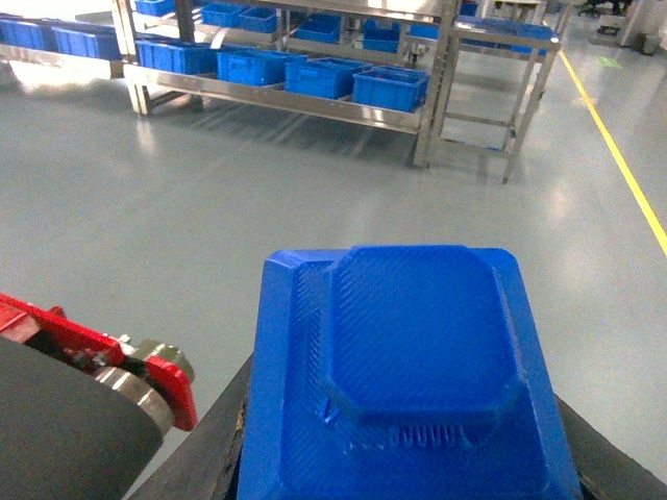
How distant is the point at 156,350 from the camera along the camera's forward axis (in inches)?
15.20

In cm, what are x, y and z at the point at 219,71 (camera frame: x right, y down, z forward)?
(-75.2, -115.0, 254.6)

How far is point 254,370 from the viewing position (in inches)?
2.64

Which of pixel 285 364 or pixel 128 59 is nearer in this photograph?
pixel 285 364

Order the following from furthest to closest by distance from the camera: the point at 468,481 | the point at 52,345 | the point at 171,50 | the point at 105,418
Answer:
the point at 171,50, the point at 52,345, the point at 105,418, the point at 468,481

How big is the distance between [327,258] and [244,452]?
0.111 ft

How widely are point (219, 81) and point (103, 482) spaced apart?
2577 mm

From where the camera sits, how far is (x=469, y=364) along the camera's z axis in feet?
0.208

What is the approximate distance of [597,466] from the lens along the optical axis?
0.064 metres

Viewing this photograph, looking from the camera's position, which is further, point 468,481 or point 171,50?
point 171,50

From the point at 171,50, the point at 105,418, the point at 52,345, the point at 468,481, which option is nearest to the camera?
the point at 468,481

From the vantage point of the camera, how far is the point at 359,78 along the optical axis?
2313 millimetres

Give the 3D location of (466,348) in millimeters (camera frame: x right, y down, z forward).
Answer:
(19, 14, 65)

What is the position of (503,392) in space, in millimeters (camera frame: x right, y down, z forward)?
(23, 19, 61)

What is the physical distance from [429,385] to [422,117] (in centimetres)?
254.0

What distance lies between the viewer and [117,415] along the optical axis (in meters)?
0.336

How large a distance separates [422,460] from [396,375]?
13 millimetres

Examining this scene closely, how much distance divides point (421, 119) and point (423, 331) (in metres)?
2.521

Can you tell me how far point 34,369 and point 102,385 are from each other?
2.25 inches

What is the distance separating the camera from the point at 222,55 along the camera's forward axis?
2.496m

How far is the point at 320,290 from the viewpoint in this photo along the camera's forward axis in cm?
7.0

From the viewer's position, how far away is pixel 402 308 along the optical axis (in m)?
0.067
